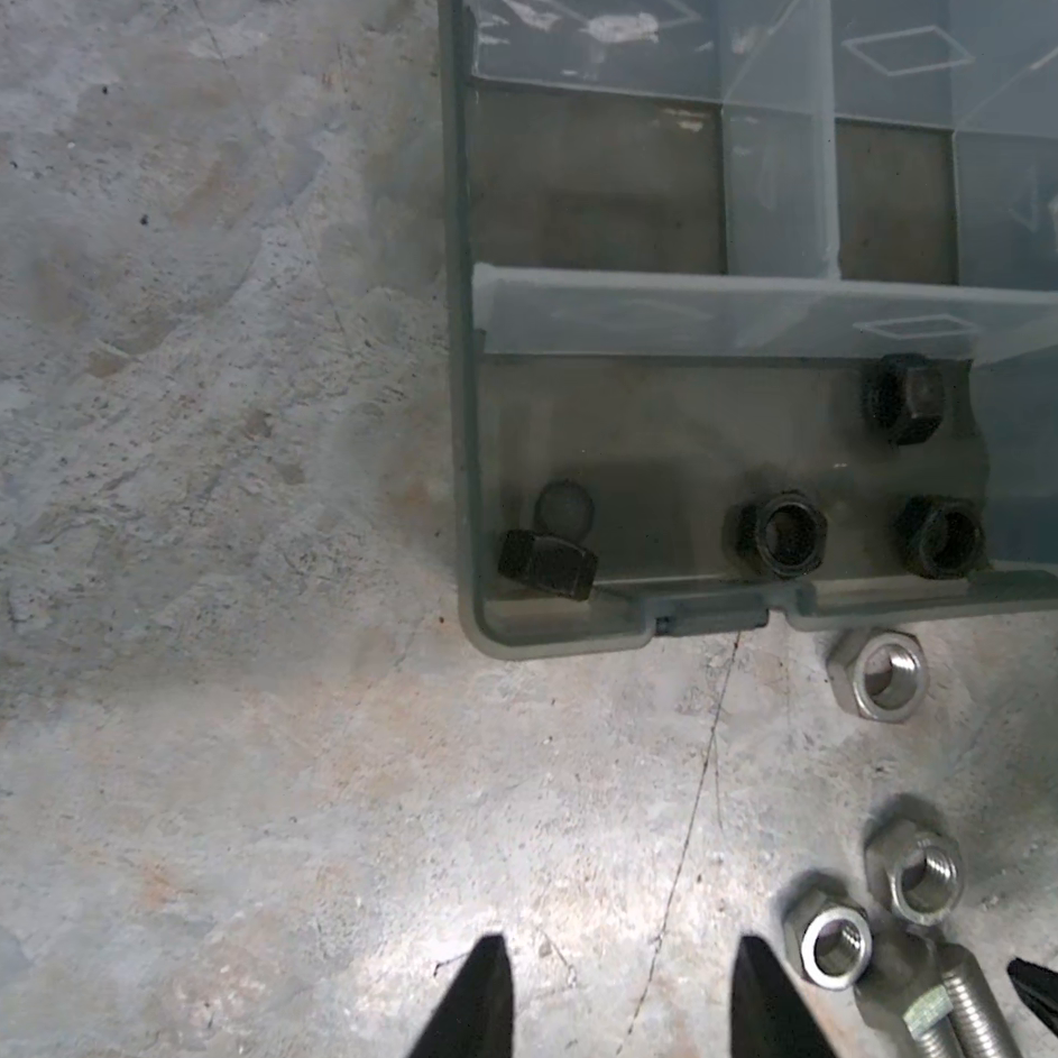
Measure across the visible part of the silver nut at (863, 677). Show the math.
True span ≈ 2.8 cm
Edges: (829, 677), (927, 677)
Span in pixels = 927 − 829 = 98 px
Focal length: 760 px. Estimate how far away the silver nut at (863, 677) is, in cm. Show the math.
Distance from the camera = focal length × true span ÷ span in pixels = 760 × 2.8 ÷ 98 = 21.7 cm
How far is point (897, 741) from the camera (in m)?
0.221
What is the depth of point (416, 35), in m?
0.192
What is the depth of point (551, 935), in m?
0.197
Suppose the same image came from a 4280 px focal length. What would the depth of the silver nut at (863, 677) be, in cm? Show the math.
Distance from the camera = focal length × true span ÷ span in pixels = 4280 × 2.8 ÷ 98 = 122.3 cm
